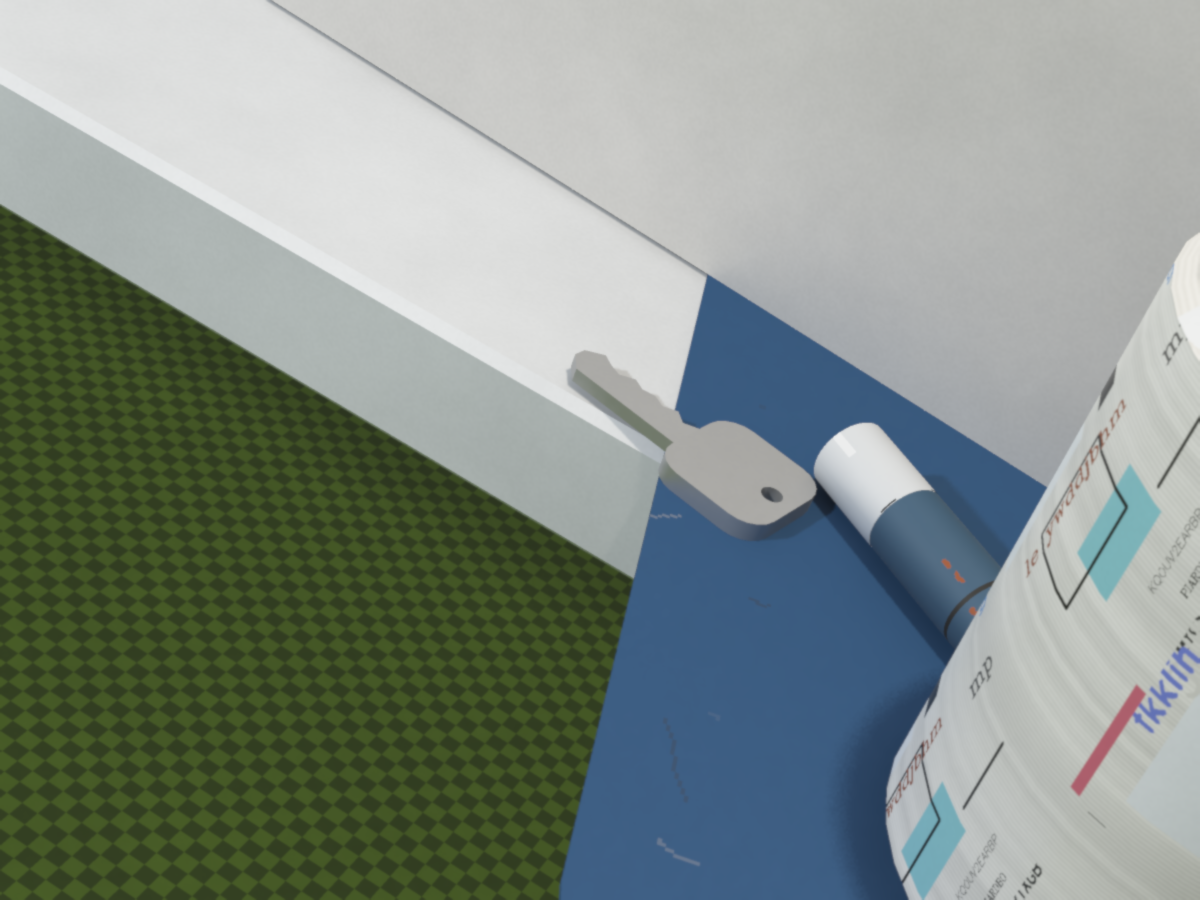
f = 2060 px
[INFO] direct distance the key at (x=706, y=457)–the spot at pixel (x=203, y=181): 108 millimetres
[INFO] camera depth of the key at (x=706, y=457): 351 millimetres
[INFO] the battery at (x=908, y=526) depth value: 340 millimetres
[INFO] camera-to-spot at pixel (x=929, y=737) distance: 284 millimetres
[INFO] the spot at pixel (x=203, y=181) depth estimate: 379 millimetres
[INFO] the spot at pixel (x=658, y=38) distance to camera: 393 millimetres
[INFO] Euclidean the battery at (x=908, y=526)–the spot at pixel (x=488, y=30): 142 millimetres
[INFO] the spot at pixel (x=324, y=817) distance to camera: 1175 millimetres
